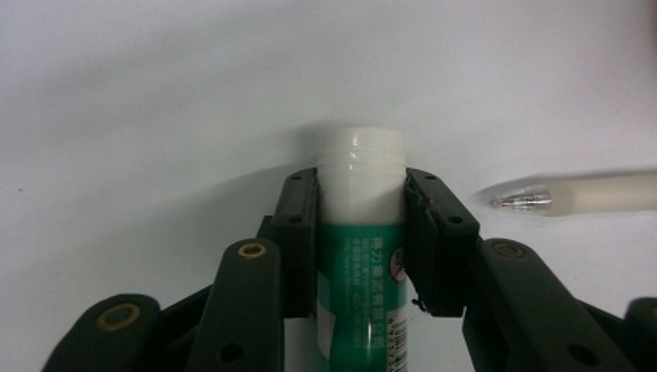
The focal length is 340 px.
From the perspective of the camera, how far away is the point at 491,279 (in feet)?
0.198

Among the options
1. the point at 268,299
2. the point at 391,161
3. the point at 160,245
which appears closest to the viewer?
the point at 268,299

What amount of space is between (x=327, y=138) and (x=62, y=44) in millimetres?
95

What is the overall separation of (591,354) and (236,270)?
5.6 centimetres

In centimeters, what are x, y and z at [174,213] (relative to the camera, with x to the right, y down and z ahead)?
(-4.8, 0.9, 10.5)

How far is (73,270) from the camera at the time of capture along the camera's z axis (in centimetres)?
10.3

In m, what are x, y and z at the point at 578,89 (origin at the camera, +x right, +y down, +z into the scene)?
(0.086, -0.033, 0.113)

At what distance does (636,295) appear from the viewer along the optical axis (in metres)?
0.111

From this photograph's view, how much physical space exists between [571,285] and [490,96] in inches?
2.68

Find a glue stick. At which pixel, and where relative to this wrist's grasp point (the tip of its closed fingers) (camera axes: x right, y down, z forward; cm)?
(360,256), offset (-0.3, 0.9, -3.9)

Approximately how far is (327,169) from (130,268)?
72mm

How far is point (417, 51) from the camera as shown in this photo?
111mm

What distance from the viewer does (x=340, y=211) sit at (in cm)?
7.6

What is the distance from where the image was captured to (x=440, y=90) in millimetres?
111

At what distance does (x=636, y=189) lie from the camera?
10.3 cm

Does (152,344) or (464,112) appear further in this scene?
(464,112)

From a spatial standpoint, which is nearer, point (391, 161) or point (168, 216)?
point (391, 161)

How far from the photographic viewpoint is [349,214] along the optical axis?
0.075 m
